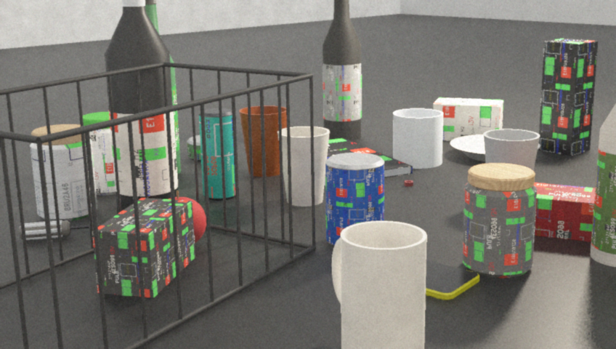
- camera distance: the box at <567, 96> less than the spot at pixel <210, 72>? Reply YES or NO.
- YES.
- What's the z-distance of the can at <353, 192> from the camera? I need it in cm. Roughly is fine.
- Along the camera's viewing axis, the can at <353, 192> is 100 centimetres out.
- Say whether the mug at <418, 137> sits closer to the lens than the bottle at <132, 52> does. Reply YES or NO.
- NO.
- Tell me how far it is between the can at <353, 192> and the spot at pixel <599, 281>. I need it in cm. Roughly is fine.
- Going straight from the can at <353, 192> to the spot at pixel <599, 281> covers 30 centimetres.
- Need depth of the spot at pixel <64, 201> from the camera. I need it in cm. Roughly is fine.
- Looking through the camera, the spot at pixel <64, 201> is about 114 centimetres away.
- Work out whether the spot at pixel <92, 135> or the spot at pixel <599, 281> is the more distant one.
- Out of the spot at pixel <92, 135> and the spot at pixel <599, 281>, the one further from the camera is the spot at pixel <92, 135>.
